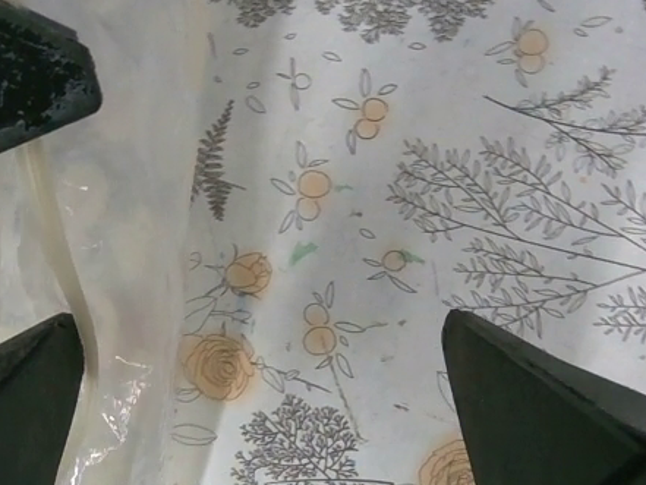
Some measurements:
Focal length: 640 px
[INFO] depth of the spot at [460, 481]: 9 inches
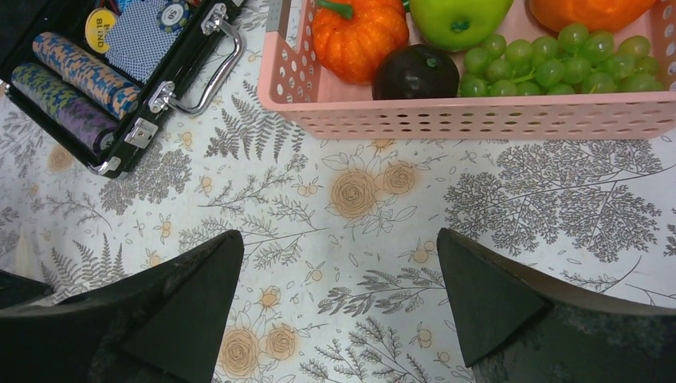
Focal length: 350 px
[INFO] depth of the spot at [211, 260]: 5 inches
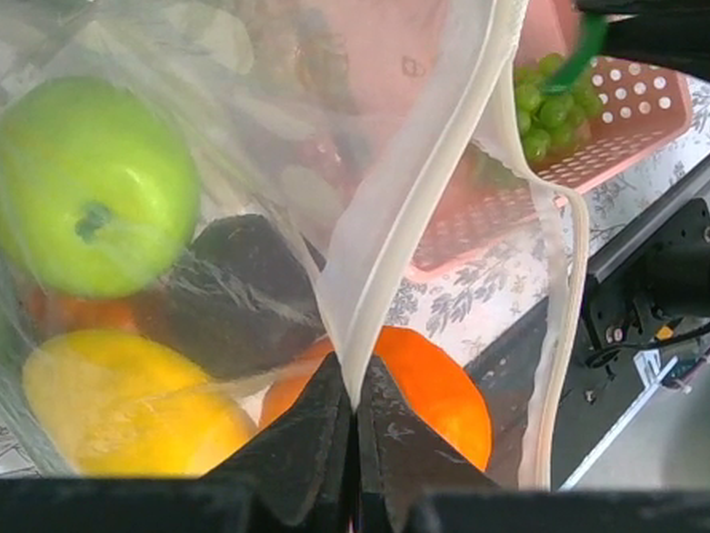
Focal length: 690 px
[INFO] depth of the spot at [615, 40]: 11 inches
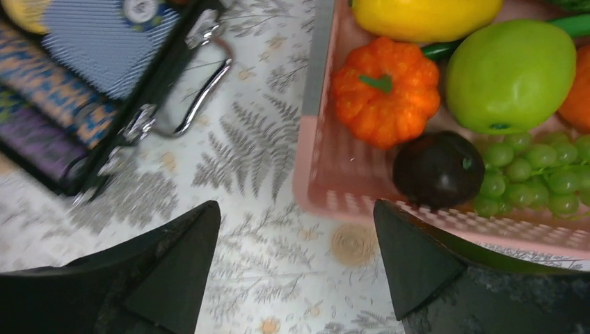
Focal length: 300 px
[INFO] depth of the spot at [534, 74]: 7 inches
